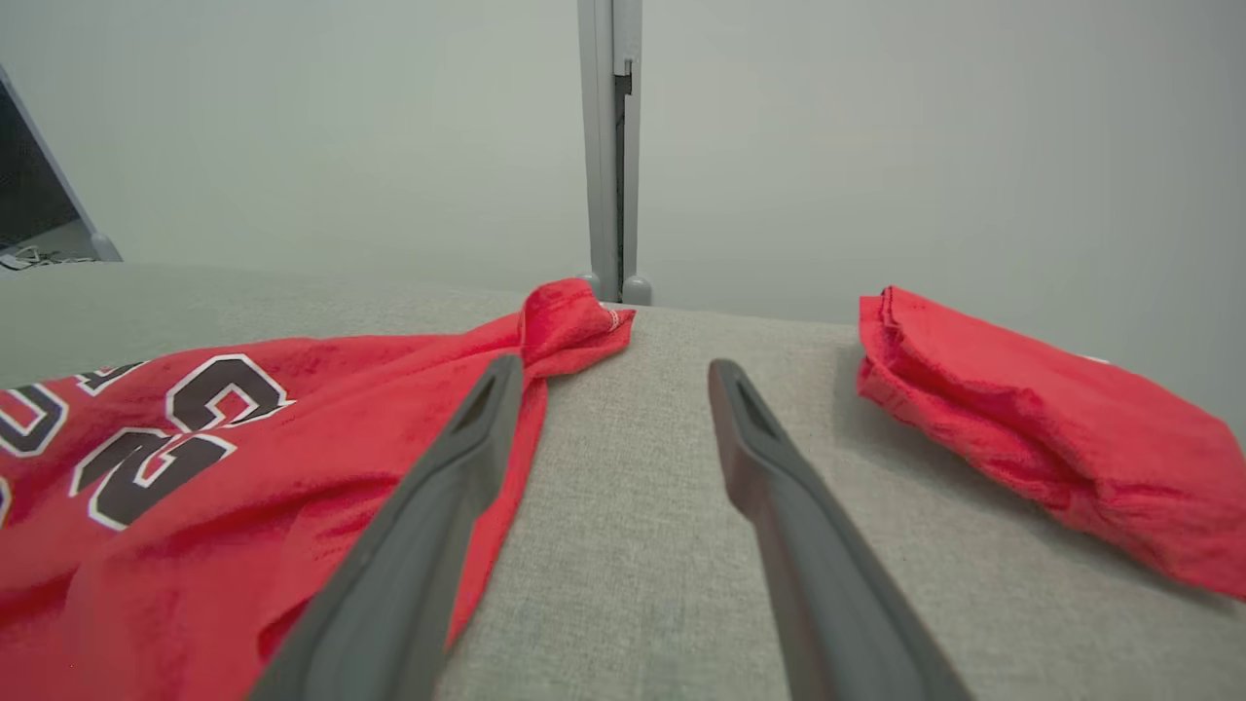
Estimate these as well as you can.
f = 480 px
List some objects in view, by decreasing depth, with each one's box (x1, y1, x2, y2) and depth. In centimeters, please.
1. folded red cloth: [858, 287, 1246, 599], 16.9 cm
2. red jersey: [0, 280, 635, 700], 15.2 cm

